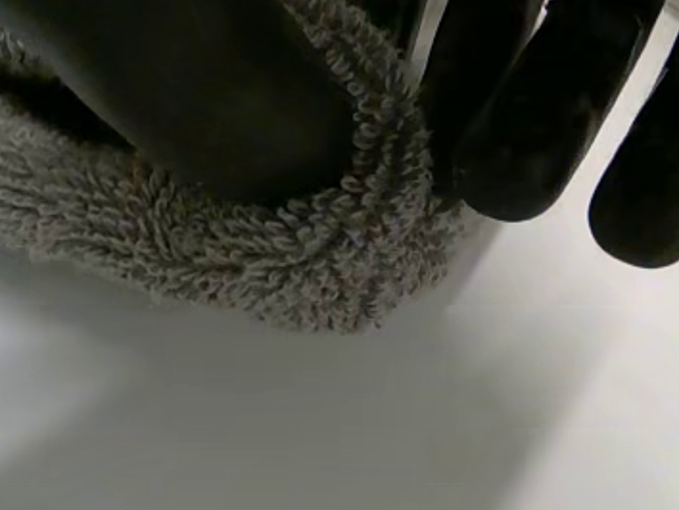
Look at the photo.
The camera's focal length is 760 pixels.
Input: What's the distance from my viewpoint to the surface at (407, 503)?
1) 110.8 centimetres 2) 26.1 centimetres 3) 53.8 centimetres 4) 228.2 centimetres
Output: 2) 26.1 centimetres
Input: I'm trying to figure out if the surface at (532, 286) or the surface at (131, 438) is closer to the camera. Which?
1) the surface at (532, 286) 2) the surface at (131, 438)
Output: 2) the surface at (131, 438)
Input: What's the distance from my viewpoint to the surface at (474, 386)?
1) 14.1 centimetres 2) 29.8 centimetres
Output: 2) 29.8 centimetres
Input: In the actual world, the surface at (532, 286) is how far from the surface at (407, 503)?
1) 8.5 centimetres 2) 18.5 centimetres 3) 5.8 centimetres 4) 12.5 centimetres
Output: 4) 12.5 centimetres
